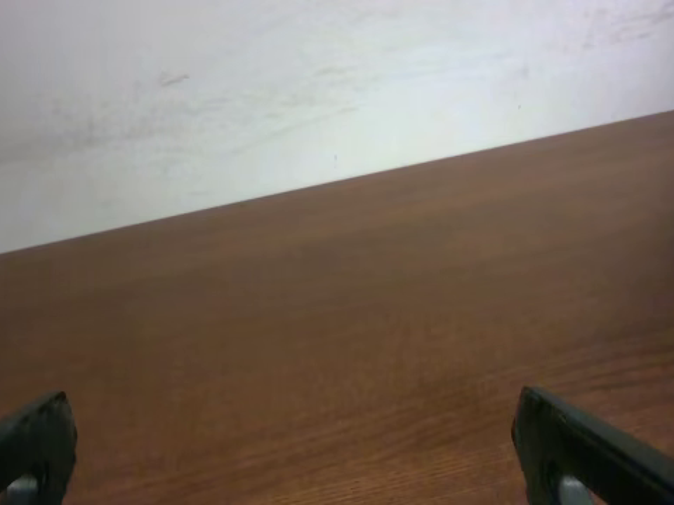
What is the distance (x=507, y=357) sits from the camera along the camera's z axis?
32.9 centimetres

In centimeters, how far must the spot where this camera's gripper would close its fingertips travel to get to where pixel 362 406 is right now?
22.1

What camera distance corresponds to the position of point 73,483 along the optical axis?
0.272m

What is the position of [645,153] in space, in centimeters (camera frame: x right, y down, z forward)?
(37.9, -12.2, 59.3)

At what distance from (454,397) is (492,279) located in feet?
0.454

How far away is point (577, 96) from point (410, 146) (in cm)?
24.8

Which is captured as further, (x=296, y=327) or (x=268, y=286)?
(x=268, y=286)

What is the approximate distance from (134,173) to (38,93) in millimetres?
135

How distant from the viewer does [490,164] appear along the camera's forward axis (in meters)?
0.618

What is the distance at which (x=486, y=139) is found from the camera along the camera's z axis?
0.663 meters

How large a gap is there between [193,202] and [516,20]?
18.73 inches

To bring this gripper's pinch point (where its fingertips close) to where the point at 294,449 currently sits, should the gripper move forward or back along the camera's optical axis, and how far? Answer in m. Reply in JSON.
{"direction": "forward", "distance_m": 0.185}

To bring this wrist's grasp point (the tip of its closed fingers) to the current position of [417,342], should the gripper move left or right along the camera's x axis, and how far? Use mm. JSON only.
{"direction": "right", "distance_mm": 69}

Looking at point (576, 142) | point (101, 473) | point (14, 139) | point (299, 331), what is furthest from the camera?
point (576, 142)

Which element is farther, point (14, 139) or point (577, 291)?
point (14, 139)

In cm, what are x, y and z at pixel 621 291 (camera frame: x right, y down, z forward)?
(22.3, 3.0, 37.7)

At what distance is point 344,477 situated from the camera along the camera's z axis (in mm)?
262

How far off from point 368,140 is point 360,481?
0.458 m

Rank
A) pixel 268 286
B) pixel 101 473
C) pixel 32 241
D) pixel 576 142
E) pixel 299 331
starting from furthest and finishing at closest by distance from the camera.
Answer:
1. pixel 576 142
2. pixel 32 241
3. pixel 268 286
4. pixel 299 331
5. pixel 101 473

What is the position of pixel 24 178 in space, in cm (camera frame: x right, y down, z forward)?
(-38.7, -9.1, 53.0)

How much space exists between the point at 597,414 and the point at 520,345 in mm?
66

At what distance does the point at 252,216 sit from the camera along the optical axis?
1.872 ft

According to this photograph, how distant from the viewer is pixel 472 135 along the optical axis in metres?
0.655

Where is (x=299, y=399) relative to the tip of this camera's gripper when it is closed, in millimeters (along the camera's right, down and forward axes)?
(-17, 68, 219)

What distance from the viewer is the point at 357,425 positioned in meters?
0.291

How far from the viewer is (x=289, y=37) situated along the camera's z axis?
53.3 centimetres
